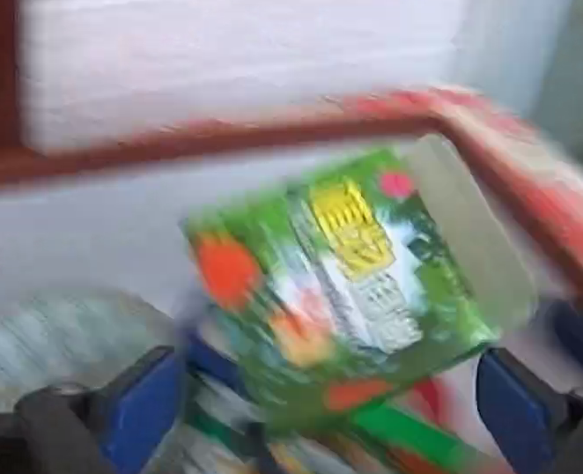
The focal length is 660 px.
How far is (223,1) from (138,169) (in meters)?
0.242

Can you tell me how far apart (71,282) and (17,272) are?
0.084 feet

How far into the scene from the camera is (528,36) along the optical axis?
640mm

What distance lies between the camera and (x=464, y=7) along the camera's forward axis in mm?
612

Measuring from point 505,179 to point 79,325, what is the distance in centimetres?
19.7

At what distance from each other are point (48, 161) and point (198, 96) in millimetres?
269

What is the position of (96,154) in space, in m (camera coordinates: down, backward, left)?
(-0.032, -0.254, 0.078)

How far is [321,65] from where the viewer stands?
0.557 m

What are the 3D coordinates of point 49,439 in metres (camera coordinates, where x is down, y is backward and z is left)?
(0.028, -0.084, 0.033)

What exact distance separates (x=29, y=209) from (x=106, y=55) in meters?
0.216

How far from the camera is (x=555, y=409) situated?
0.328 feet

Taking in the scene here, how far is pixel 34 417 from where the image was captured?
0.295 ft

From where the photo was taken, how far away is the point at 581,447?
0.080 meters

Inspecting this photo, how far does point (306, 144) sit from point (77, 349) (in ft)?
0.446

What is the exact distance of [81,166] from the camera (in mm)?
253

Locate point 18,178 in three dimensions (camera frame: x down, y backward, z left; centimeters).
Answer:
(-2.2, -24.2, 10.7)

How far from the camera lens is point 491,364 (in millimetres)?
127

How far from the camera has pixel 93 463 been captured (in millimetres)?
79
